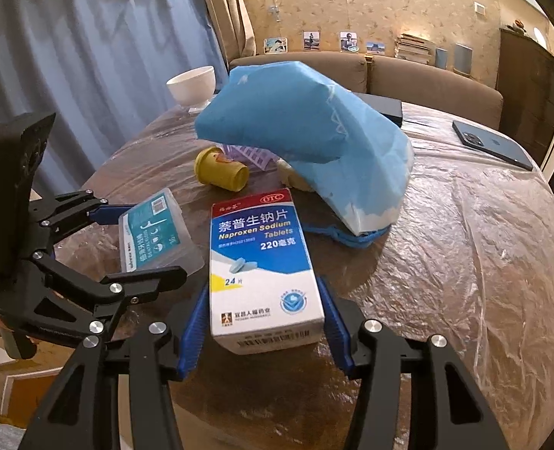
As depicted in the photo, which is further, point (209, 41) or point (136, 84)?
point (209, 41)

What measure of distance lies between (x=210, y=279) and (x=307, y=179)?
108mm

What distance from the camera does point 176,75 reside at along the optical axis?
100.5 centimetres

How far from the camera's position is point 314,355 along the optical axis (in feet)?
0.369

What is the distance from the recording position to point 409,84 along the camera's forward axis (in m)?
1.056

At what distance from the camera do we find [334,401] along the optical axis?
9.4cm

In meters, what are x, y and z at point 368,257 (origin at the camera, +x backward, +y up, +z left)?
(-0.146, -0.021, -0.060)

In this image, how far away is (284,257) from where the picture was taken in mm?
104

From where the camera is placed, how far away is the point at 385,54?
45.59 inches

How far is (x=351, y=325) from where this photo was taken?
77 mm

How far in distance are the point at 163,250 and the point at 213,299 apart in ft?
0.200

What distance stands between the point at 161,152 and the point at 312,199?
22.6 centimetres

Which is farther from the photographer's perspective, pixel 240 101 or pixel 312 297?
pixel 240 101

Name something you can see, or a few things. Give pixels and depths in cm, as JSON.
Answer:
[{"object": "tablet carton", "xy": [260, 270], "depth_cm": 10.1}]

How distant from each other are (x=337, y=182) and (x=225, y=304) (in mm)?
104

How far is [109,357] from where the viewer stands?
0.185 ft

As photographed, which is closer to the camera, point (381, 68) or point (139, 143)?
point (139, 143)

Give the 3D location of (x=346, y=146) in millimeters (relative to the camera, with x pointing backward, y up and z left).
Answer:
(-128, 45, -40)
